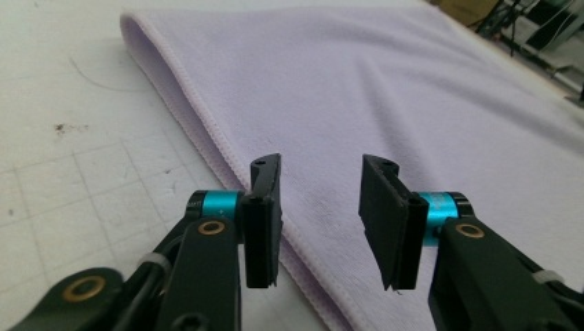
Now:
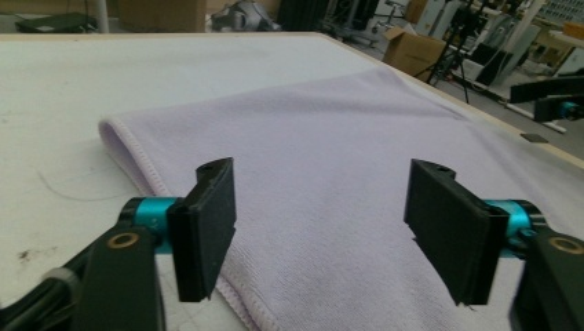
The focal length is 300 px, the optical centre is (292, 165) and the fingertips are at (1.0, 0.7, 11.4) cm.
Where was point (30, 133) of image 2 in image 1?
[61, 20]
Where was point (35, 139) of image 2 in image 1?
[65, 27]
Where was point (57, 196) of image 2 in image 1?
[88, 82]
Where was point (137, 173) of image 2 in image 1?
[166, 80]
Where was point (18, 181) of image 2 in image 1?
[52, 63]
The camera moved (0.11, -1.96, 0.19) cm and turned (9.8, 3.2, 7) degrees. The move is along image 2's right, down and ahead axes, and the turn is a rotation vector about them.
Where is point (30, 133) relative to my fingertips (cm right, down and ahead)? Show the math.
In image 1: (61, 20)
Lens distortion: small
With the camera's turn undone = (61, 20) rotated by (-9.8, -3.2, -7) degrees = (35, 103)
Disparity in y = 103 - 133 = -30 px
Pixels from centre = 103 - 165 = -62 px
Depth = (focal length * move down - pixels from centre * move ahead) / disparity = (300 * (-1.96) - (-62) * 0.19) / (-30) = (-588 - (-11.78)) / (-30) = -576.22 / (-30) = 19.2 cm
Right of the camera = (x - centre x) * depth / focal length = (30 - 292) * 19.2 / 300 = -16.8 cm
Down from the camera = (y - centre y) * depth / focal length = (133 - 165) * 19.2 / 300 = -2.0 cm
From the fingertips = (right, down, depth) - fingertips = (-16.8, -2.0, 19.2) - (1.0, 0.7, 11.4) = (-17.8, -2.7, 7.8) cm
Would the fingertips close on that exact spot? no
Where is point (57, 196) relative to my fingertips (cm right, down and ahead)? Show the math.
In image 1: (88, 82)
Lens distortion: small
With the camera's turn undone = (88, 82) rotated by (-9.8, -3.2, -7) degrees = (62, 159)
Disparity in y = 159 - 196 = -37 px
Pixels from centre = 159 - 165 = -6 px
Depth = (focal length * move down - pixels from centre * move ahead) / disparity = (300 * (-1.96) - (-6) * 0.19) / (-37) = (-588 - (-1.14)) / (-37) = -586.86 / (-37) = 15.9 cm
Right of the camera: about -12.6 cm
Down from the camera: about 1.7 cm
From the fingertips = (right, down, depth) - fingertips = (-12.6, 1.7, 15.9) - (1.0, 0.7, 11.4) = (-13.6, 1.0, 4.5) cm
Would the fingertips close on that exact spot? no
